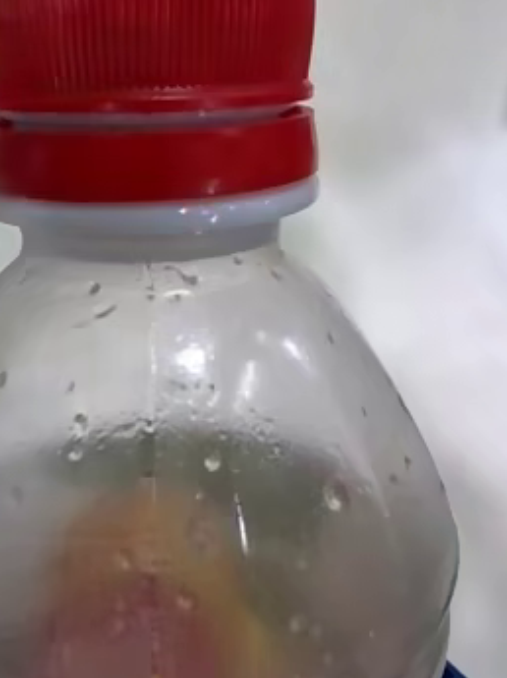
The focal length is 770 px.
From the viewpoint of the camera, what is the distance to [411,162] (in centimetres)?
53.2

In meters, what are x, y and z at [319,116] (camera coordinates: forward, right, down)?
(0.523, 0.042, -0.145)

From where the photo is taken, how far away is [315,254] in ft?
1.594

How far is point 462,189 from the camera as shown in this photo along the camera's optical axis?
0.536m

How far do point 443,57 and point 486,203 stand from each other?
0.115 metres

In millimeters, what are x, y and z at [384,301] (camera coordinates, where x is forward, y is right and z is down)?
(489, 80, -22)

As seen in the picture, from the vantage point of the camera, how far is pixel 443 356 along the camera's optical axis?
0.487 meters

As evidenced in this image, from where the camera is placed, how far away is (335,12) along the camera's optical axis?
1.827ft

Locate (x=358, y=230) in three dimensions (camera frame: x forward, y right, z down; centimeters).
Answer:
(50.1, 6.5, -6.7)

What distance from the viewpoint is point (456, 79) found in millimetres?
569

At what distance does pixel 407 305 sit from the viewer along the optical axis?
49.3 centimetres

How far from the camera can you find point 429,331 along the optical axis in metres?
0.491

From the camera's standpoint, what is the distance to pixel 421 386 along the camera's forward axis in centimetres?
47.6
